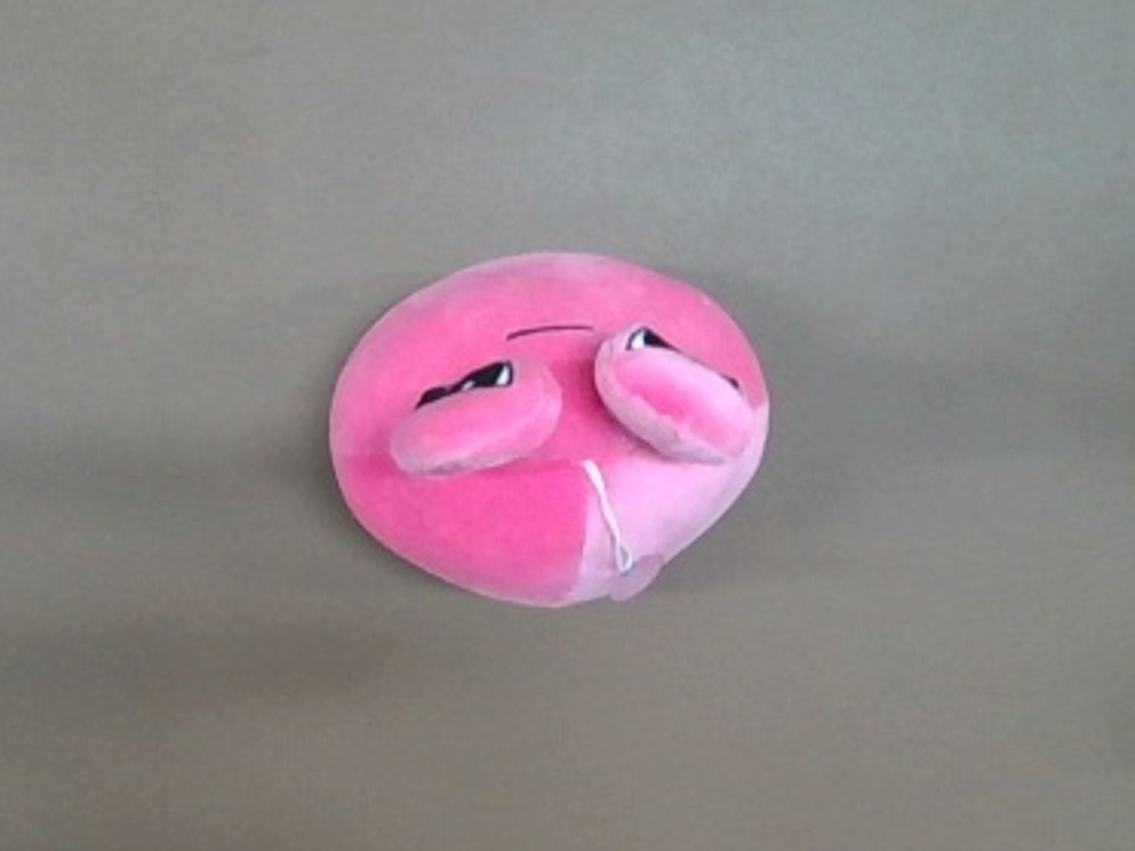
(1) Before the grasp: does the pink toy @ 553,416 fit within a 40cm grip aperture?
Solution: Yep
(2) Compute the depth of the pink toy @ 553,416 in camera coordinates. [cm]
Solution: 40.4cm
